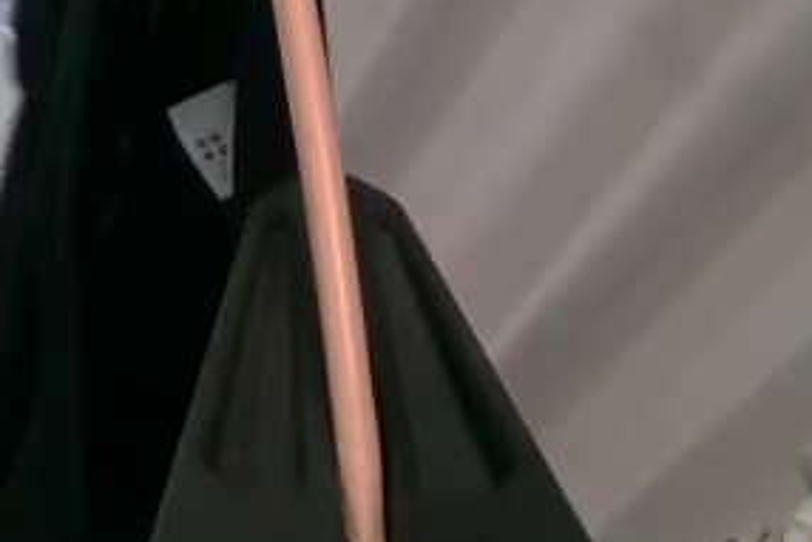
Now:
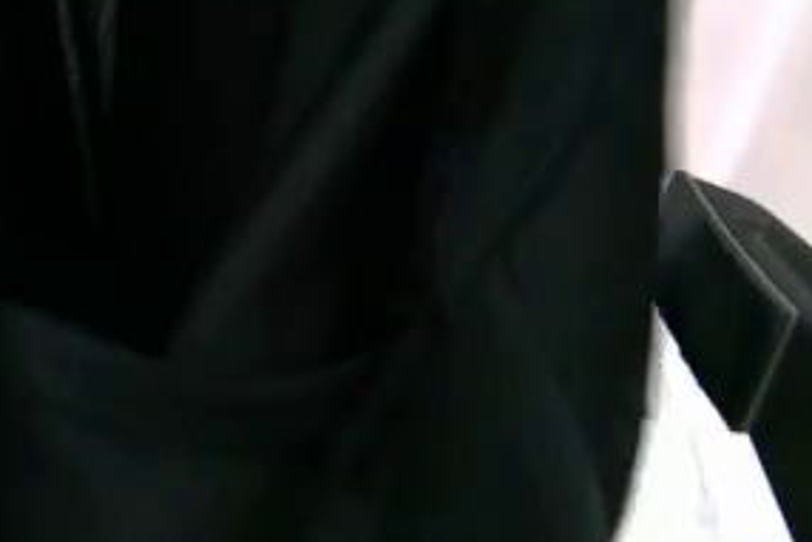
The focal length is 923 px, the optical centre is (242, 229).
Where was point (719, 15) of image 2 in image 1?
[446, 165]
